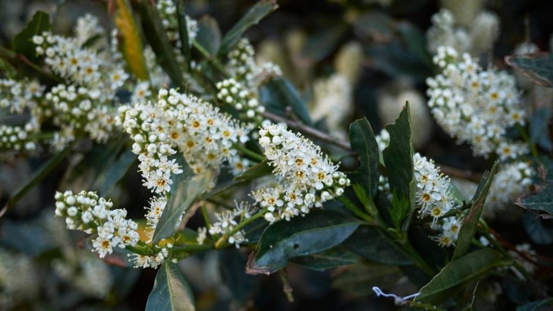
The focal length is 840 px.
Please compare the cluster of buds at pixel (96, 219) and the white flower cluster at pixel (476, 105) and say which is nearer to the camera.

Going with the cluster of buds.

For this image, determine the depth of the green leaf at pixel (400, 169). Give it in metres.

It's 0.383 m away.

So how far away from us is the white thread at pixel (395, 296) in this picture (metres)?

Approximately 0.352 m.

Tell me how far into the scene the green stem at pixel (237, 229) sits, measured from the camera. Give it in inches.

15.3 in from the camera.

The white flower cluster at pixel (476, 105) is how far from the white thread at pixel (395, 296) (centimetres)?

About 15.5 cm, straight-line.

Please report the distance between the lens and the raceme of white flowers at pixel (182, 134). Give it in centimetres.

Around 40.3 cm.

